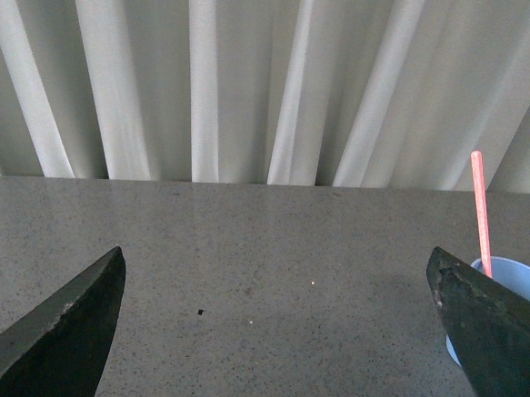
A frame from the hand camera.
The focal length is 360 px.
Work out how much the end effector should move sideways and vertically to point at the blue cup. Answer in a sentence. Shift it 0.253 metres to the right and 0.178 metres down.
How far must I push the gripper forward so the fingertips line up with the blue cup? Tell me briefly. 0.178 metres more.
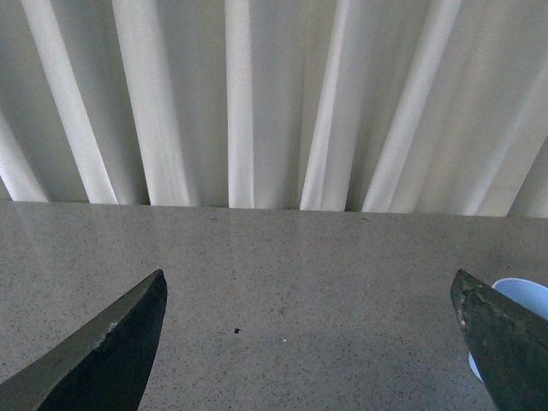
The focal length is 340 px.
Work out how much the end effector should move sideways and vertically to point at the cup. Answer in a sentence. Shift it 0.252 metres to the right and 0.177 metres down.
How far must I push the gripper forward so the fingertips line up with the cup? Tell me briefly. 0.177 metres more.
